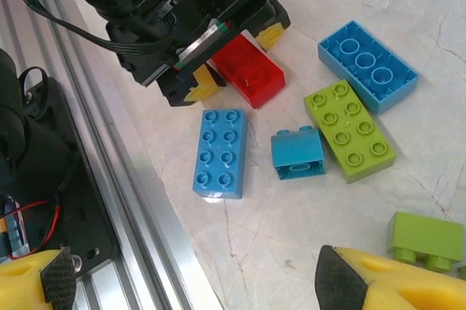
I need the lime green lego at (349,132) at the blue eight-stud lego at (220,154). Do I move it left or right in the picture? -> Left.
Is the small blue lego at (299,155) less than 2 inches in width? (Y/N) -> Y.
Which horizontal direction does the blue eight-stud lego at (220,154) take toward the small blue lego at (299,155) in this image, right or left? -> Right.
